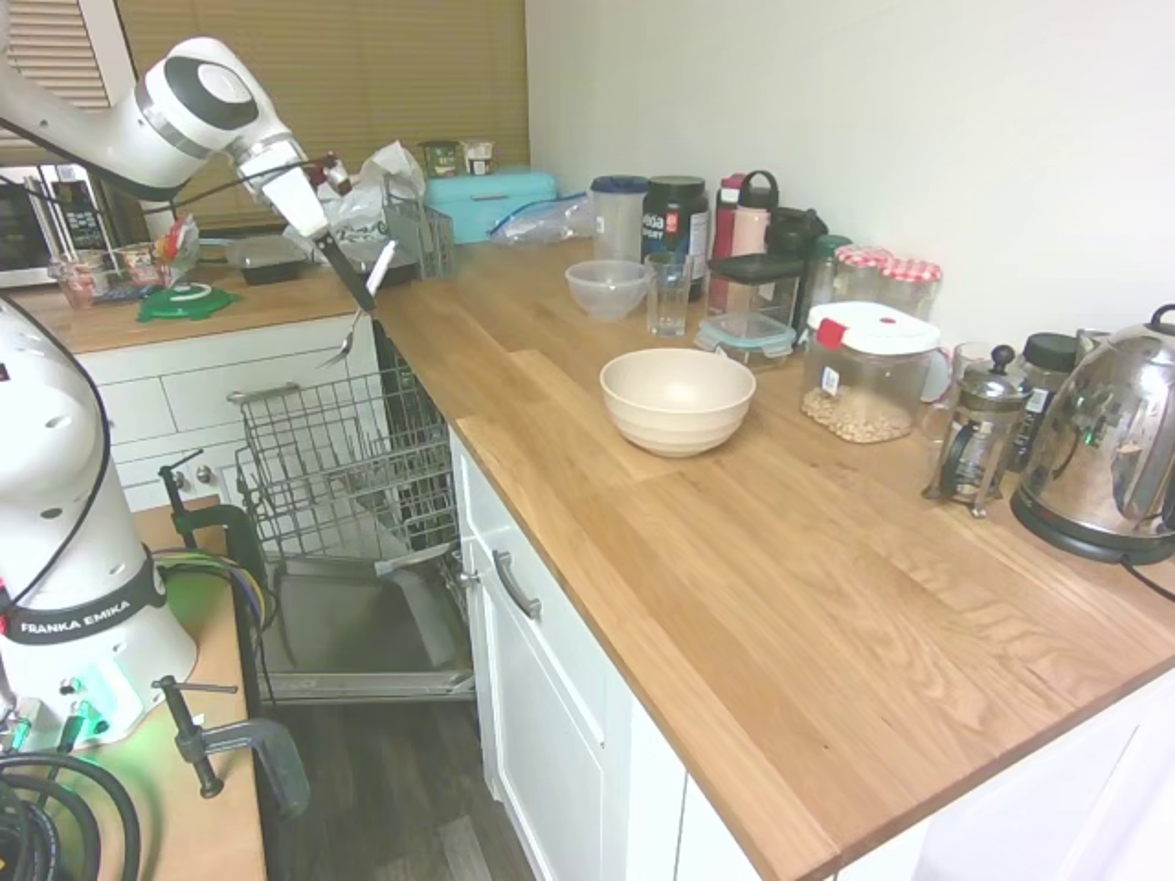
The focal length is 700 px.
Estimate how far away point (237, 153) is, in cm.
83.9
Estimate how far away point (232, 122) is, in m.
0.771
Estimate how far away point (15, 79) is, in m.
0.640
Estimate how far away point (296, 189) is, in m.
0.804
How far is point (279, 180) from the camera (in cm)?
80.3
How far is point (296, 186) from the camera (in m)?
0.804
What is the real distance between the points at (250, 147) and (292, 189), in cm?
10.5
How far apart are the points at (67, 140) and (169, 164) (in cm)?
9.2
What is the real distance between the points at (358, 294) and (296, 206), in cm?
14.2
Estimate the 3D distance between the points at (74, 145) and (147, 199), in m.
0.089
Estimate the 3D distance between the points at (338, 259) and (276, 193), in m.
0.115
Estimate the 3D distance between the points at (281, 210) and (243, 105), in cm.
11.6
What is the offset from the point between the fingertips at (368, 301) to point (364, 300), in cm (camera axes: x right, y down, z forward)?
-0.2, 0.0, -1.0
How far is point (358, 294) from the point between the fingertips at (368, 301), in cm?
1.7
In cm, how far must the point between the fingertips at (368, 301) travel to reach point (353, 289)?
2.6
